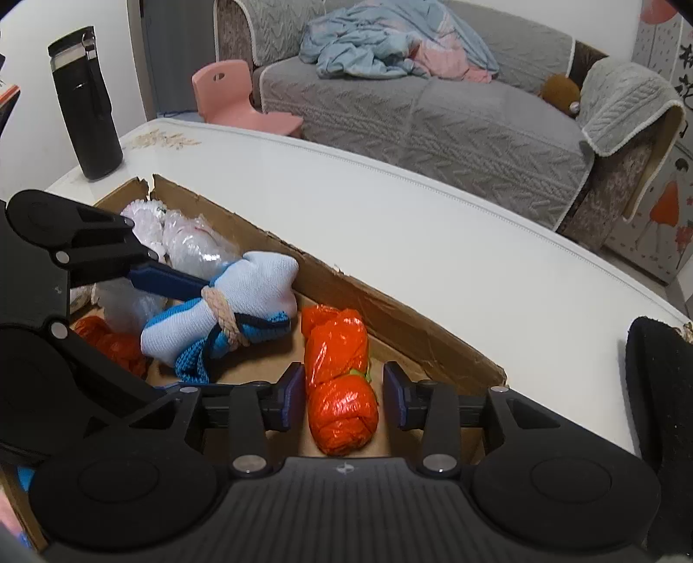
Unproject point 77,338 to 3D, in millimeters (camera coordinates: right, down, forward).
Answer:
(-97, 16, 87)

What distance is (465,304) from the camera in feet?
0.74

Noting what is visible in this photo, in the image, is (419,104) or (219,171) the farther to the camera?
(419,104)

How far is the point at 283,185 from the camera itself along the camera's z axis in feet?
1.02

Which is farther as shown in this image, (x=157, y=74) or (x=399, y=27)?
(x=157, y=74)

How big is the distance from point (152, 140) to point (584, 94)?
134.2cm

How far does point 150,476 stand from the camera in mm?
44

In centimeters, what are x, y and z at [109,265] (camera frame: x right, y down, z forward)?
(-11.5, -1.4, 12.8)

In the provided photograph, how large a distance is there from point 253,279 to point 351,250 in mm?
107

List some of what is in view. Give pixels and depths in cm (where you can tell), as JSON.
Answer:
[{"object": "shallow cardboard box", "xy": [390, 316], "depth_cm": 17.2}, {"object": "blue-and-white cloth roll", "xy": [243, 303], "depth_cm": 16.5}, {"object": "black flask", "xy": [87, 104]}]

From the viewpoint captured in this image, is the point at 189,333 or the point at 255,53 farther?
the point at 255,53

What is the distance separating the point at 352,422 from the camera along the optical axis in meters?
0.13

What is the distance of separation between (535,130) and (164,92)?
2115 mm

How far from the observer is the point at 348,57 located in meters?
0.85

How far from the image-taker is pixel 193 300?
0.17 m

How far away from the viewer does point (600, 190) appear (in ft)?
2.38

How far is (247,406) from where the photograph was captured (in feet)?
0.28

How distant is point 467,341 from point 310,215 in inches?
6.74
